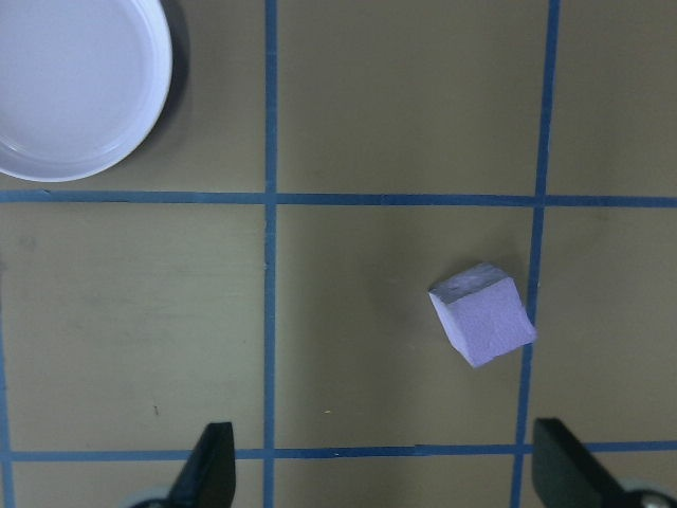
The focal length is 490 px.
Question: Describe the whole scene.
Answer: A tan surface is divided into a grid by blue lines. A light purple block sits right of the middle, and a round, pale dish is partly visible in the top left corner. Two dark gripper fingers reach in from the bottom edge.

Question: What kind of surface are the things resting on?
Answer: A tan surface marked with a grid of blue lines

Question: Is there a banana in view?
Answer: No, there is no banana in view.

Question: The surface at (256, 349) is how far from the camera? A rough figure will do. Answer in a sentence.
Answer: I'd estimate 17 inches.

